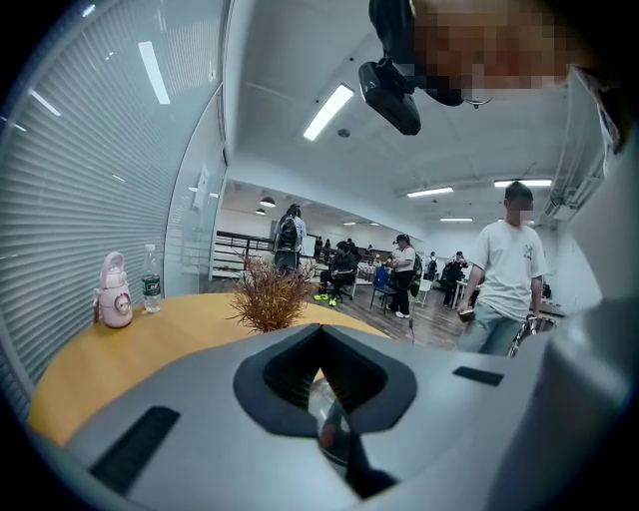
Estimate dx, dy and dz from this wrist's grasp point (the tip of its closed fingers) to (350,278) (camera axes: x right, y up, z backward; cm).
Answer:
(62.0, -47.0, -280.6)

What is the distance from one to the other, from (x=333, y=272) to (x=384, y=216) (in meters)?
3.22

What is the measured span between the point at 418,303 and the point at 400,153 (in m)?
3.87

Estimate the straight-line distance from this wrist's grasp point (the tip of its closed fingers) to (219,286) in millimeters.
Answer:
3162

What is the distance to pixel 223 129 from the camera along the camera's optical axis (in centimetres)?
141.3

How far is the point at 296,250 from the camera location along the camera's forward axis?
2.04 m

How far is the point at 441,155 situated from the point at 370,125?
6.180 feet

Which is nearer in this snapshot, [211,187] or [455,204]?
[211,187]

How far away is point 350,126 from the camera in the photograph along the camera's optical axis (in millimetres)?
2629

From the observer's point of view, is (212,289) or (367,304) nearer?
(212,289)

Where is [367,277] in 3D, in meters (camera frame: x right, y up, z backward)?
(1.559, -0.814, -4.649)

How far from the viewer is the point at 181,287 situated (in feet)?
3.94

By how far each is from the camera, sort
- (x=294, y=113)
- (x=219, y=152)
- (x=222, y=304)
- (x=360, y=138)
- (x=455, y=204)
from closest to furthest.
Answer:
1. (x=222, y=304)
2. (x=219, y=152)
3. (x=294, y=113)
4. (x=360, y=138)
5. (x=455, y=204)

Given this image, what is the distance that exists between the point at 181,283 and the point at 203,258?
3.457 feet

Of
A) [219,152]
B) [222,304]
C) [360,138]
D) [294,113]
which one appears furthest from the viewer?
[360,138]

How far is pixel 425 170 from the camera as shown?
10.943ft

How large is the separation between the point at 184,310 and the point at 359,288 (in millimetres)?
4185

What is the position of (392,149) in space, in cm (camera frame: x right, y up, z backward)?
(178.3, 251.1, -301.1)

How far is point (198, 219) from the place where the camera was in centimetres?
154.4

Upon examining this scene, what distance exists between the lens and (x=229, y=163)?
2381mm

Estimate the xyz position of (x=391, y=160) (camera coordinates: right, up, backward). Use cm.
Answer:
(192.1, 245.2, -339.1)

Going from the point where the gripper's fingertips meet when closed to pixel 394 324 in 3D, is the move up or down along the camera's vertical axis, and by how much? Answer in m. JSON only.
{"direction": "down", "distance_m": 1.128}

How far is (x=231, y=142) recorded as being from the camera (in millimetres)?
1966

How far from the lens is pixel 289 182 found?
3.30 m

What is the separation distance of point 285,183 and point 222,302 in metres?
3.26

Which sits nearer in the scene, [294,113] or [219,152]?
[219,152]

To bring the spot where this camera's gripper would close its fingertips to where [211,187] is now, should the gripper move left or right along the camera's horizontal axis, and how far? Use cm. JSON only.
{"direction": "left", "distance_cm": 156.6}
